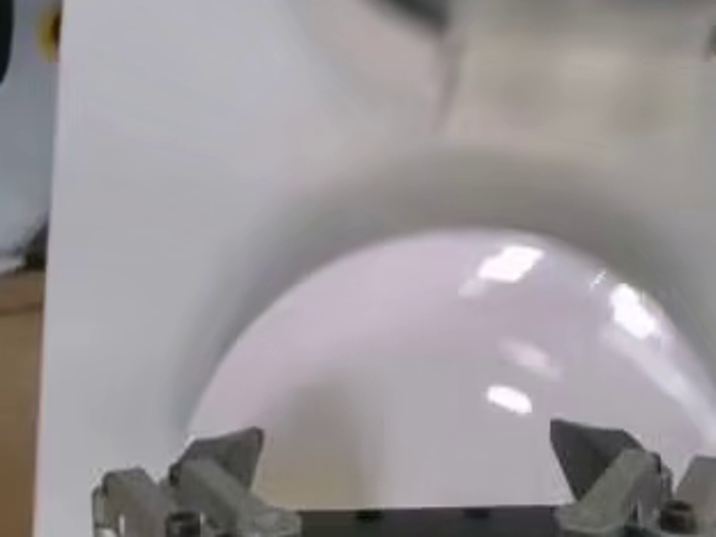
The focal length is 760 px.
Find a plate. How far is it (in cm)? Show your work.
Location: (454, 372)
Edge pixels: (214, 372), (695, 366)
Size in the image = √((695 − 214)² + (372 − 366)²) = 481 px
Actual size ≈ 26.7 cm
Depth = focal length × actual size ÷ size in the image = 760 × 26.7 ÷ 481 = 42.2 cm
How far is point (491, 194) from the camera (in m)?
0.444
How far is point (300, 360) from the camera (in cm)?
42.2
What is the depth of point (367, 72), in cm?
44.0
